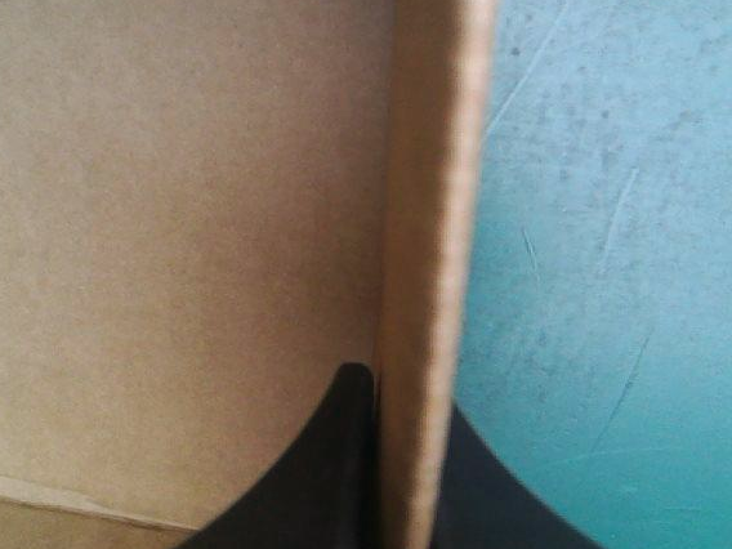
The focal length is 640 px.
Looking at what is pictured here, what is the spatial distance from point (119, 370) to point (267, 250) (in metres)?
0.059

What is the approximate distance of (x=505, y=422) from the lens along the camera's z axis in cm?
20.5

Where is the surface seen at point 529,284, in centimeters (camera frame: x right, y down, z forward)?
(5.0, 0.3, 19.4)

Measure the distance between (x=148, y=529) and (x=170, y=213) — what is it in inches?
3.85

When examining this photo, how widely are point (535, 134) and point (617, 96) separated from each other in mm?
25

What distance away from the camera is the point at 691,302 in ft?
0.629

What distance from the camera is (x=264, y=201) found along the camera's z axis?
0.181 meters

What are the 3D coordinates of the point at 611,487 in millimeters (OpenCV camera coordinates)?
(79, 68, 208)

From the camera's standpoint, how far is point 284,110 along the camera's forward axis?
176 millimetres

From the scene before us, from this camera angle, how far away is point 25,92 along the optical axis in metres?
0.183

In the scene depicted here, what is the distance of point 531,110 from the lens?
0.181 metres

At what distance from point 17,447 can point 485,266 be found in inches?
6.07

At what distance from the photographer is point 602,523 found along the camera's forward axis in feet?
0.693

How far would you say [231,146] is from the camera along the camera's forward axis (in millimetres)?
179
